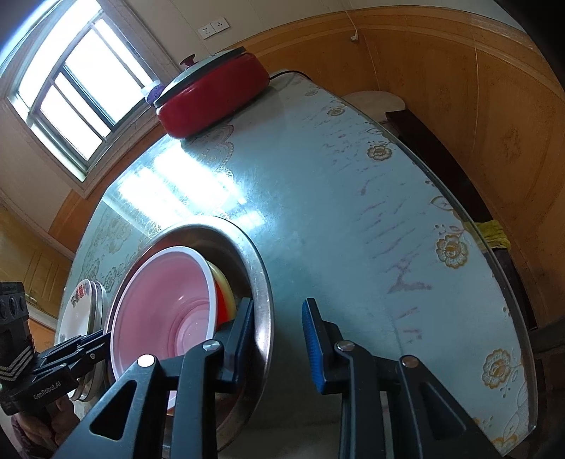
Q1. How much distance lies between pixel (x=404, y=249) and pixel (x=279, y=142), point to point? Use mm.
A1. 223 mm

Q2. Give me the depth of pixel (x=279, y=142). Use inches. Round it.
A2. 11 in

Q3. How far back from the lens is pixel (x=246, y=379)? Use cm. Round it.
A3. 8 cm

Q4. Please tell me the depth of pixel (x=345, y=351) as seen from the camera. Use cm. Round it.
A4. 7 cm

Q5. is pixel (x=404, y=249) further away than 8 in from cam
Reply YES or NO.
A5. NO

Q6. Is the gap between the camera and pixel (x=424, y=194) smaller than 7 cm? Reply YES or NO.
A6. NO

